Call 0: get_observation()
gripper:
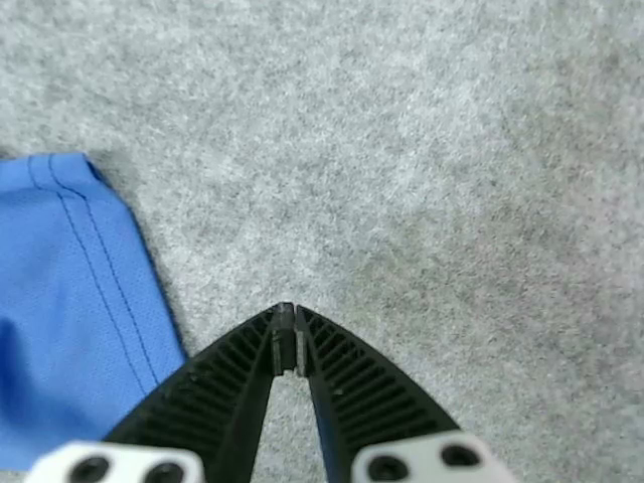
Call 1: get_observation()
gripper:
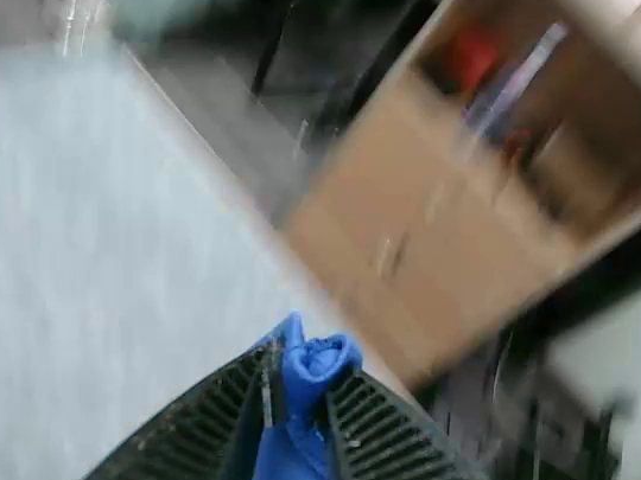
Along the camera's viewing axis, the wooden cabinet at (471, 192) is 1.134 metres out.
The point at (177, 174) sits 0.505 metres from the camera.
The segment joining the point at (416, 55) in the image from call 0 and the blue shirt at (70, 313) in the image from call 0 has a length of 0.139 metres.
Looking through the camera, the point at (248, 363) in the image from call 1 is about 0.115 metres away.
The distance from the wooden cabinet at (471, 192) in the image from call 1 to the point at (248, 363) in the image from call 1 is 1.079 metres.
